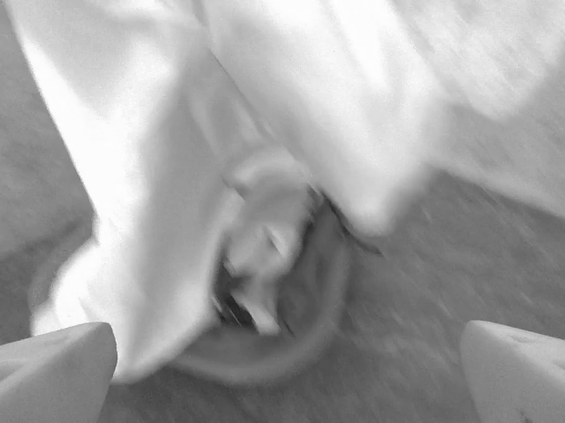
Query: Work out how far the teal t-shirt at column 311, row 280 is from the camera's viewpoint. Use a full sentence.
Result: The teal t-shirt at column 311, row 280 appears at a camera distance of 26.7 centimetres.
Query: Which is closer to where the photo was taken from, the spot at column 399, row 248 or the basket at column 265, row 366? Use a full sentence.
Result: The nearer to the camera, of the spot at column 399, row 248 and the basket at column 265, row 366, is the basket at column 265, row 366.
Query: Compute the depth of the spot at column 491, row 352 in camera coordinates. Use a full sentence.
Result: From the lens, the spot at column 491, row 352 is about 8.0 centimetres away.
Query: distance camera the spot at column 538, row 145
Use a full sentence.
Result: Along the camera's viewing axis, the spot at column 538, row 145 is 41.6 centimetres out.
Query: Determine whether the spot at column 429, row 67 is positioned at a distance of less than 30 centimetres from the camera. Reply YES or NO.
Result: NO
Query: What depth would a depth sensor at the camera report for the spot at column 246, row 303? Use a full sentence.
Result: The spot at column 246, row 303 is at a depth of 24.1 centimetres.
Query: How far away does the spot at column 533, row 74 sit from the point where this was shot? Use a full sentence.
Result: From the viewpoint of this photo, the spot at column 533, row 74 is 38.6 centimetres away.
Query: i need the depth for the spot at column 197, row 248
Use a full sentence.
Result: Seen from the camera, the spot at column 197, row 248 lies at a depth of 21.1 centimetres.
